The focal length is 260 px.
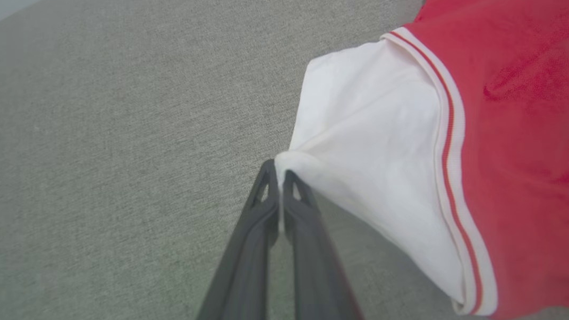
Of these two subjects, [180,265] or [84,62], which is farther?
[84,62]

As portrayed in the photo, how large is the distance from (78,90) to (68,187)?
86 mm

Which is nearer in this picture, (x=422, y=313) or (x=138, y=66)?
(x=422, y=313)

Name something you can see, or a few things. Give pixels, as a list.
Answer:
- white sleeve (370, 140)

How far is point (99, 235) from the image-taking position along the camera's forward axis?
0.509 ft

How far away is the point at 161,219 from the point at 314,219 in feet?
0.374

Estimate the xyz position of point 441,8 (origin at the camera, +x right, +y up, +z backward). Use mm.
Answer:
(109, 105, -167)

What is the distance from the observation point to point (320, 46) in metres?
0.183

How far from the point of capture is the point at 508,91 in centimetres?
13.2

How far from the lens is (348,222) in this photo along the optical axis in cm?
14.2

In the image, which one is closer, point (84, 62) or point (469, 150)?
point (469, 150)

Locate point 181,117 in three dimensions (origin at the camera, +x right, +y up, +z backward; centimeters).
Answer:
(-6.9, 2.9, -17.7)

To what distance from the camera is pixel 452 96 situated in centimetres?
13.2

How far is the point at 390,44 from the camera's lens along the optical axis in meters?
0.151

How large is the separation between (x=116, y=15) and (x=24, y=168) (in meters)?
0.162

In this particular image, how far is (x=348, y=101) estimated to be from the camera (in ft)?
0.451

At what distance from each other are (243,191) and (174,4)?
0.657ft

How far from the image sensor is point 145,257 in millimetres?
148
